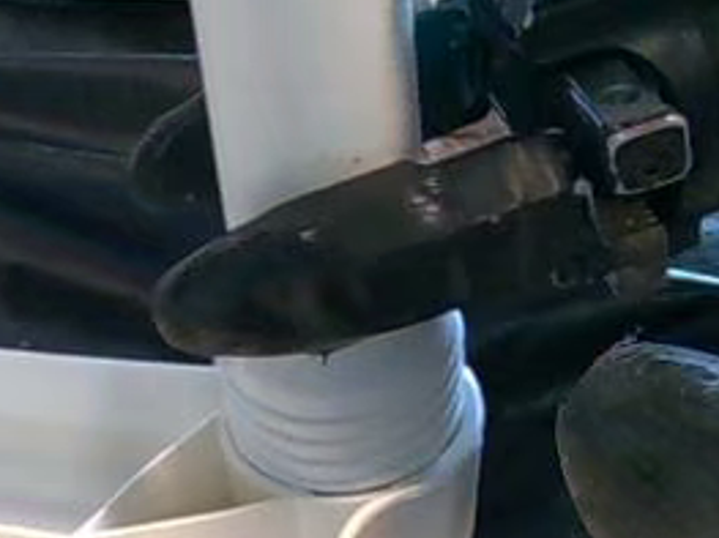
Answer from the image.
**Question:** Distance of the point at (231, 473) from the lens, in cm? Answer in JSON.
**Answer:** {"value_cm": 24}

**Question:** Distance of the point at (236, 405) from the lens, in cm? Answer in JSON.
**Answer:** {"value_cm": 23}

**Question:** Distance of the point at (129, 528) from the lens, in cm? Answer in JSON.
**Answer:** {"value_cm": 22}

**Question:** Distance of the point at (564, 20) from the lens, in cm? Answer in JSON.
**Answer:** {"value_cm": 20}

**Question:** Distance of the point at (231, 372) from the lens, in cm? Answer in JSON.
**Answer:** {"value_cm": 23}

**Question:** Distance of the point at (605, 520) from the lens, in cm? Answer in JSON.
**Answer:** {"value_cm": 11}

